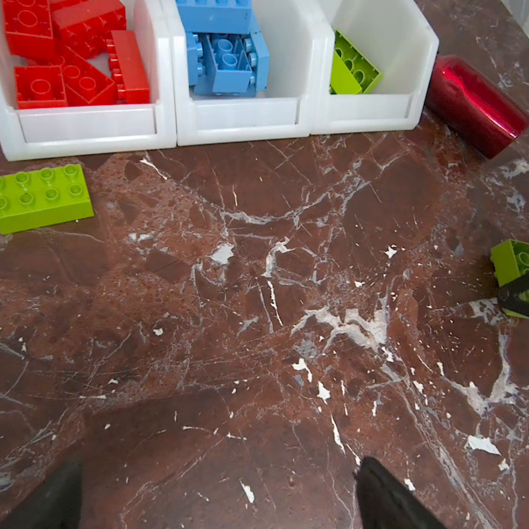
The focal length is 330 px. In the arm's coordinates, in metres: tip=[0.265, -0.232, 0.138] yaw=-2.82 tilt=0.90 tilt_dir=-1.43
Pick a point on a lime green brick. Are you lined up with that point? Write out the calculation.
Lime green brick: at (39, 198)
Where the gripper would land if it went straight down: (171, 464)
Error right in the picture ≈ -0.101 m
Error up in the picture ≈ 0.157 m
Picture right, in the arm's axes = (cos(yaw), sin(yaw)) = (cos(-2.82), sin(-2.82)) = (-0.949, -0.316)
Picture up, in the arm's axes = (-sin(yaw), cos(yaw)) = (0.316, -0.949)
Move = error right × picture right + error up × picture up = -0.101 × (-0.949, -0.316) + 0.157 × (0.316, -0.949) = (0.145, -0.117) m
New position = tip + move = (0.265, -0.232) + (0.145, -0.117) = (0.410, -0.349) m
Length of the move = √(0.145² + (-0.117)²) = 0.186 m
Lined up (within 0.02 m)? 0.186 ≥ 0.02, so no
